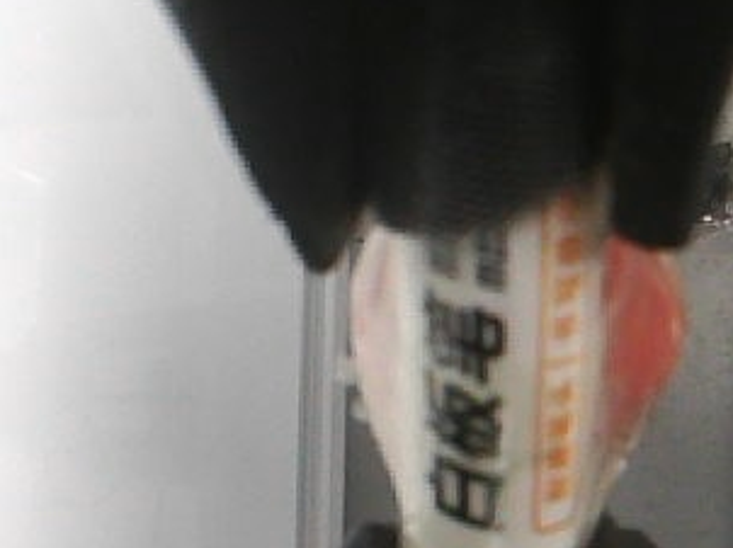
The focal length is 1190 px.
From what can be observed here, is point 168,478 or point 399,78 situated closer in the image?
point 399,78

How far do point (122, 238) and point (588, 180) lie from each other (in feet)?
0.853

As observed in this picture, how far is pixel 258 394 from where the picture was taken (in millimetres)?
363

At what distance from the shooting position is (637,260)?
0.327 feet

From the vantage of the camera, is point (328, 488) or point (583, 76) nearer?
point (583, 76)

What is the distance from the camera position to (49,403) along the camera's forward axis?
1.028ft

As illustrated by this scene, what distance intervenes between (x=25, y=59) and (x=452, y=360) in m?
0.247

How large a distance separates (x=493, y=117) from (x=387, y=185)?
10mm

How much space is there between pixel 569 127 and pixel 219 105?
0.024 metres

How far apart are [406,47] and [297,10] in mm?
12

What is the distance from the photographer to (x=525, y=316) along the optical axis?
89 millimetres

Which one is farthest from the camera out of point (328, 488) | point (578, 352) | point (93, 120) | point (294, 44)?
point (328, 488)

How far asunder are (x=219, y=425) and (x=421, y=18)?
11.27 inches

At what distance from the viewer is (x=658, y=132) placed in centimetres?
7.3

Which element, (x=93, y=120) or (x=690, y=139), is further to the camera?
(x=93, y=120)

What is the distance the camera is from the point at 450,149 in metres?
0.081

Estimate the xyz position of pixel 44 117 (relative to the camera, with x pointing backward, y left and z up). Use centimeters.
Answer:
(-31.7, 8.0, 3.9)

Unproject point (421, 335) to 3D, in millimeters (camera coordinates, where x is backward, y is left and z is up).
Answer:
(-94, -4, -5)

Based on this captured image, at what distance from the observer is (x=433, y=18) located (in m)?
0.075

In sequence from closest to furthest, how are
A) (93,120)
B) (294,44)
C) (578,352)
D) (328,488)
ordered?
(294,44)
(578,352)
(93,120)
(328,488)

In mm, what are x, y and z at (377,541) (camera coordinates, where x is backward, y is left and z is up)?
(-121, -1, -27)

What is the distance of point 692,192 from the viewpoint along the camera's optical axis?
0.264 ft

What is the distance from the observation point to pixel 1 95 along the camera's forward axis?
30.9 centimetres
